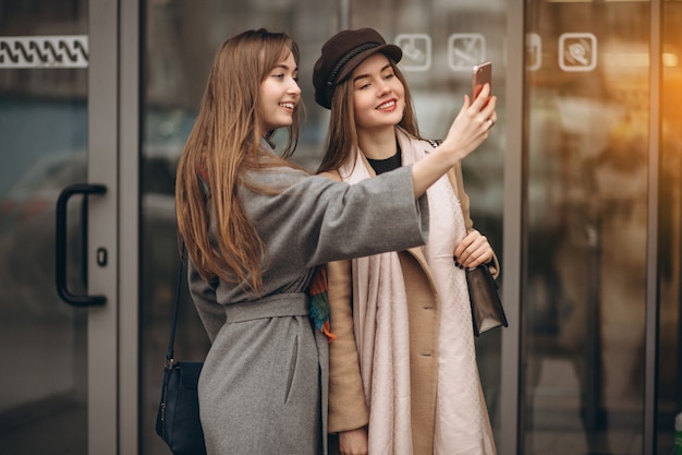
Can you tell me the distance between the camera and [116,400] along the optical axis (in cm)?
394

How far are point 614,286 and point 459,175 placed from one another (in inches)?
54.1

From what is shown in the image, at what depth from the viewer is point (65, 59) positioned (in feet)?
12.9

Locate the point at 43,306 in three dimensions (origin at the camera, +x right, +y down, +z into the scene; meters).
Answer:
(-1.31, 0.34, 3.98)

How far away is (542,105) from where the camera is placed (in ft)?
12.1

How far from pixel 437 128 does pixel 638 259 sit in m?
0.97

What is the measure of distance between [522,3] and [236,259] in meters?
1.98

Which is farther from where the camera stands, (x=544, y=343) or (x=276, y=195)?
(x=544, y=343)

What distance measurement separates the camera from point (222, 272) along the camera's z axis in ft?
7.46

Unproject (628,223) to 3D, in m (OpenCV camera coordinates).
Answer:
(1.16, -0.02, 3.66)

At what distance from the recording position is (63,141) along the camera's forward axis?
394 centimetres

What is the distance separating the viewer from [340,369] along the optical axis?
232 centimetres

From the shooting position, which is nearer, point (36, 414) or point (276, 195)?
point (276, 195)

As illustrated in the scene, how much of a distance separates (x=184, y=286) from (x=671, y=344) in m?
2.05

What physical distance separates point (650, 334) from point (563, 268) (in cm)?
43

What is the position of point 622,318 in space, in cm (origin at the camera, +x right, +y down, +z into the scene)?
(115, 37, 369)

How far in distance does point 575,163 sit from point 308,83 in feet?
3.76

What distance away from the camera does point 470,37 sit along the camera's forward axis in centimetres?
370

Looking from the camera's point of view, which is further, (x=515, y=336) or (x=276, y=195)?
(x=515, y=336)

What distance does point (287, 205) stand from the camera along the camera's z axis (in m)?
2.15

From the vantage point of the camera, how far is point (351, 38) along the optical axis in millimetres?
2428
